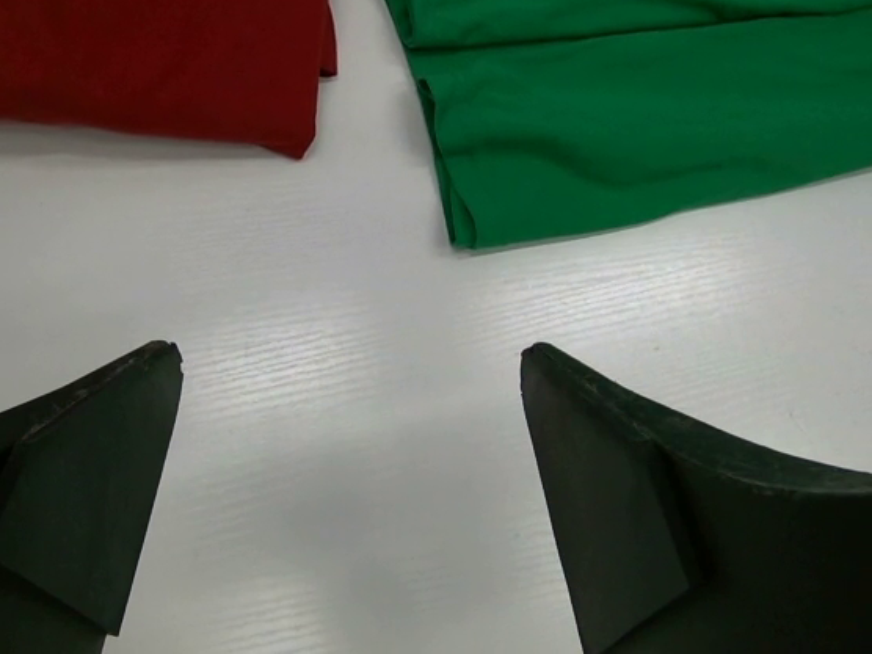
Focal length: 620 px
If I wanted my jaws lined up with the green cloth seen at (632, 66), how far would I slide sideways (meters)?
0.158 m to the right, approximately.
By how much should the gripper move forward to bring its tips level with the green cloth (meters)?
0.243 m along the approach axis.
